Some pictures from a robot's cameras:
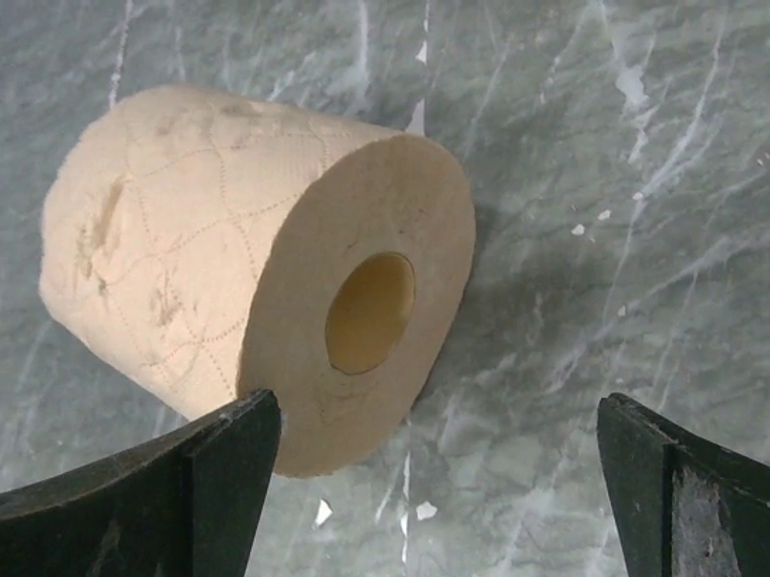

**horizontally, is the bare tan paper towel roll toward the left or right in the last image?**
Left.

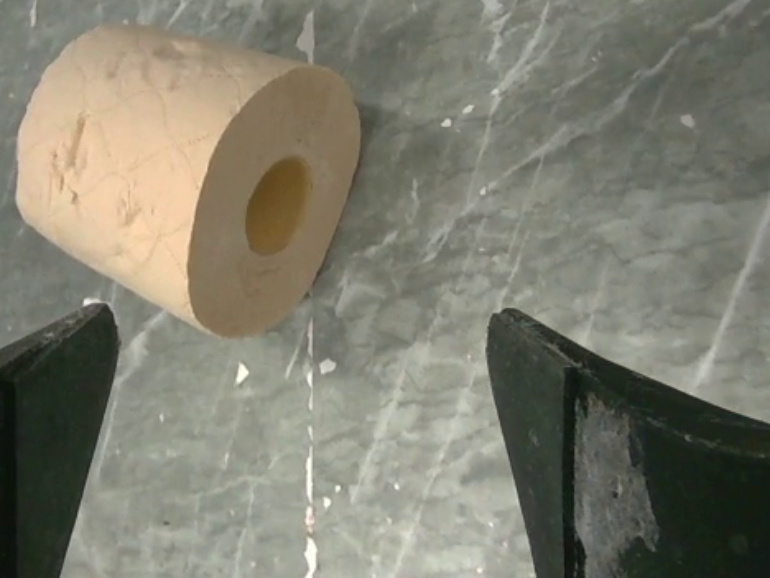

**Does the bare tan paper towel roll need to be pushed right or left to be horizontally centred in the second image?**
Right.

